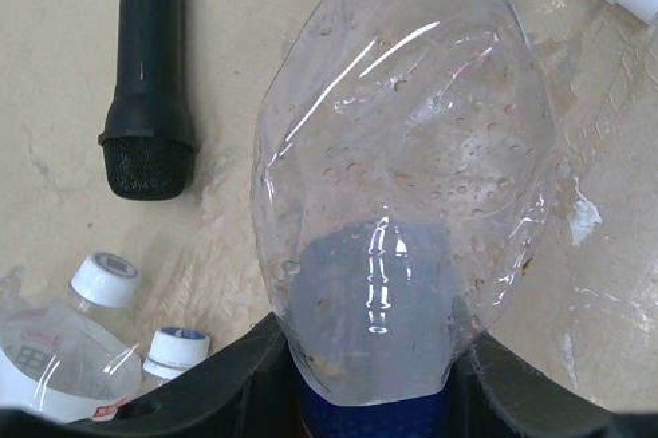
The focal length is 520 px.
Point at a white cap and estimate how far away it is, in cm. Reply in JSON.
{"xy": [106, 279], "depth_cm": 27.1}
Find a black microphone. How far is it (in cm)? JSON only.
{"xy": [148, 138], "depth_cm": 27.9}
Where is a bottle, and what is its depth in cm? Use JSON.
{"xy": [404, 184], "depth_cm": 8.4}
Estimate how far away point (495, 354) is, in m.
0.097
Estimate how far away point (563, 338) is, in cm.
26.5
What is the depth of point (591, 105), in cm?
26.9
